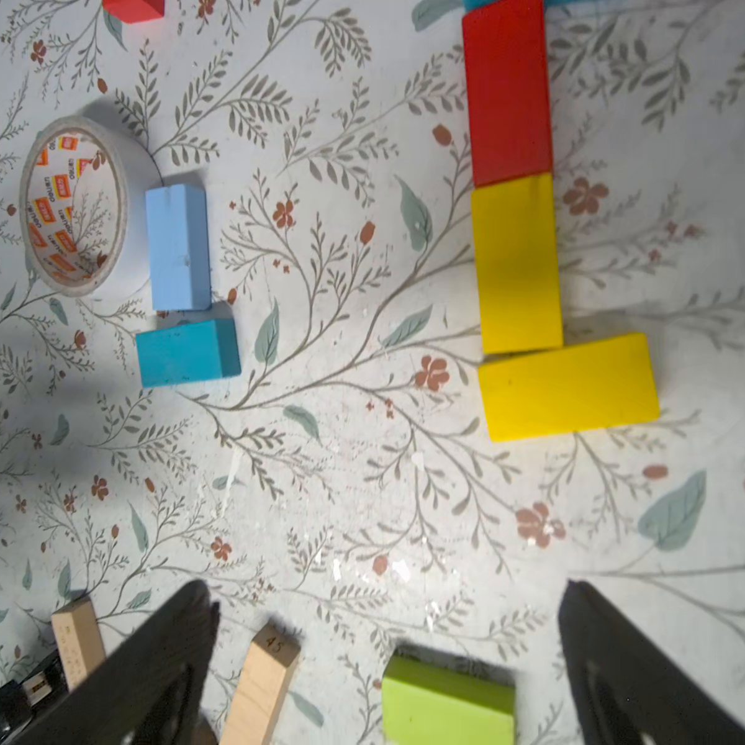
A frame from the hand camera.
How far above or below the gripper's pointing line does the red block at pixel column 506, row 27 sit in the in-hand camera (centimeters)? Just the number. Positive means up.
12.3
Along the line the hand is pointing, how far ahead of the fingertips does the yellow block at pixel column 585, row 386 lie (centimeters)? Just the number.
7.3
By how much should the gripper move forward to bring its tips level with the teal block at pixel column 192, row 352 (centimeters)? Just the number.
13.9
how should the end effector move to reach the lime green block at pixel column 444, row 707, relative to itself
I need it in centimeters. Just the number. Positive means right and up and forward.
2.3, -12.4, 4.2
Before grasping the yellow block at pixel column 585, row 386, what lateral and vertical alignment move is needed (centimeters)? Just the number. Positive means right and up.
7.1, 1.2
Tell me the along-axis distance from the gripper's tips to the red block at pixel column 506, row 27. I need it in centimeters. Just the number.
12.7
How big is the sideways gap from the hand to the red block at pixel column 506, row 27, and which way (centimeters)? Just the number. Count right as positive.
4.1
What's the lateral misalignment of the teal block at pixel column 192, row 352 relative to the jaws (centimeters)? Just the number. Positive means right.
-10.8
